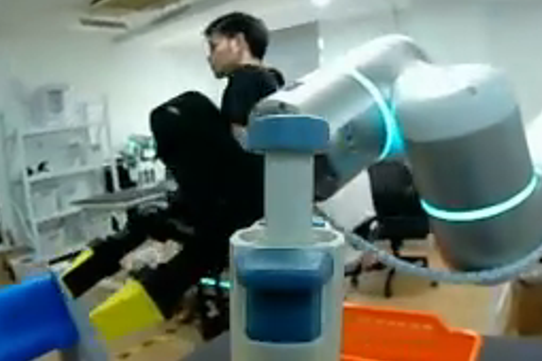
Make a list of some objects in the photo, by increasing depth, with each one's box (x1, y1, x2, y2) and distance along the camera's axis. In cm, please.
- black office chair: [349, 161, 429, 297], 305.4 cm
- cardboard box: [4, 248, 47, 282], 378.9 cm

